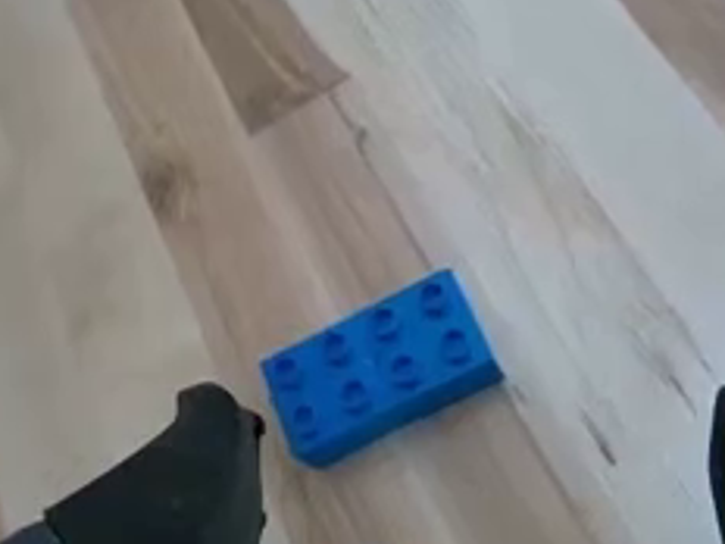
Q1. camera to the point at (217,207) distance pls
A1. About 35.7 cm

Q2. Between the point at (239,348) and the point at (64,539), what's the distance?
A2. About 26.1 cm

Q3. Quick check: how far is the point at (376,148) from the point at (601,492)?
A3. About 13.6 cm

